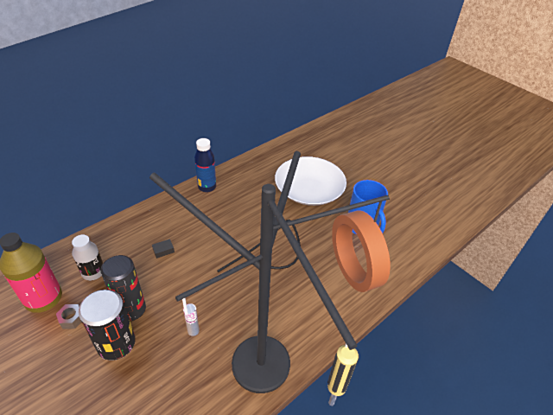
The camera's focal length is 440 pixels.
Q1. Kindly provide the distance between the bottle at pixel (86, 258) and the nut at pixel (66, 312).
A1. 4.1 inches

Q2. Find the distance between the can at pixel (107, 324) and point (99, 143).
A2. 85.8 inches

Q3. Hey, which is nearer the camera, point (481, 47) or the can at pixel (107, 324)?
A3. the can at pixel (107, 324)

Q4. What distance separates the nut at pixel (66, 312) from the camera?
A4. 31.8 inches

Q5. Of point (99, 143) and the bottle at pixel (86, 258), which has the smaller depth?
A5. the bottle at pixel (86, 258)

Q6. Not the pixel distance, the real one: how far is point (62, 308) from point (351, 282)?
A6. 21.5 inches

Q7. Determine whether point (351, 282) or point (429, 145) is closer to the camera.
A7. point (351, 282)

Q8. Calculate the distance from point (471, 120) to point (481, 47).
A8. 15.1 inches

